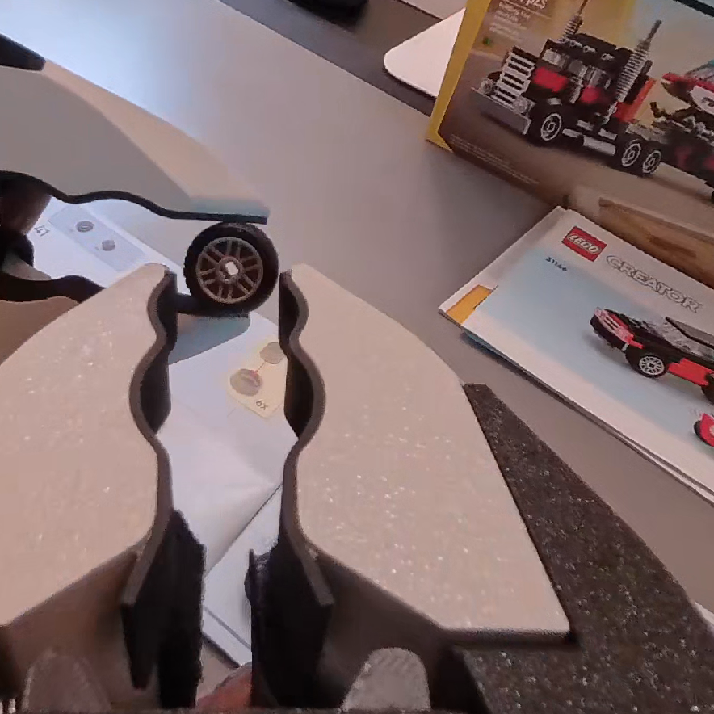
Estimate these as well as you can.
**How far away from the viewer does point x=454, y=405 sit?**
9.7 centimetres.

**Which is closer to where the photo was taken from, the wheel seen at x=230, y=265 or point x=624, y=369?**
The wheel seen at x=230, y=265.

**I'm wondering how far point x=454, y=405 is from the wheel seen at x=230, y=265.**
6.4 centimetres.

